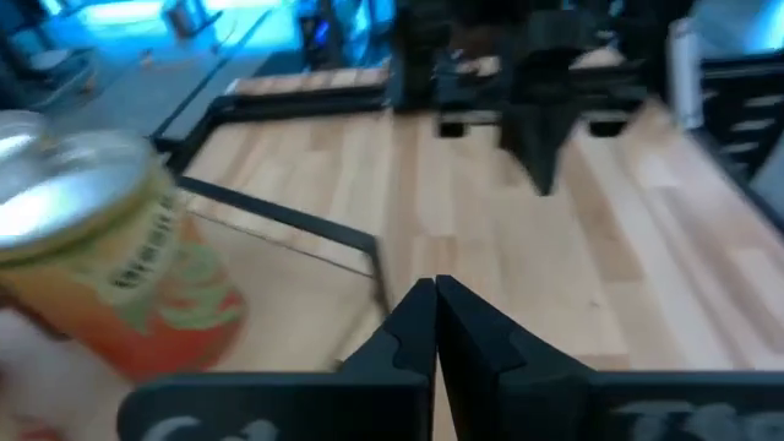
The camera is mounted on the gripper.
**Question:** What forward distance along the tool axis separates the fingertips from the can at pixel [113, 268]?
**Answer:** To be level with the can at pixel [113, 268], the gripper must still advance 1.1 in.

**Question:** Is the gripper to the left of the can at pixel [113, 268] in the image? (Y/N)
**Answer:** N

